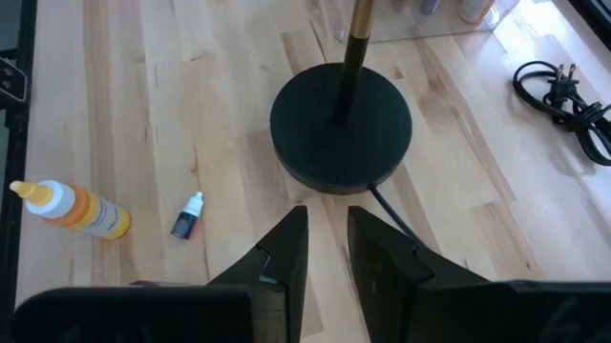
If the small dark vial located at column 188, row 216 were nudged slightly to the right from the camera's view, would the small dark vial located at column 188, row 216 and the orange bottle located at column 77, row 210 end up further apart or closer together? Answer: Further apart
If I tell someone standing where the camera is to look right of the orange bottle located at column 77, row 210 to find the small dark vial located at column 188, row 216, is that correct advice? Answer: Yes
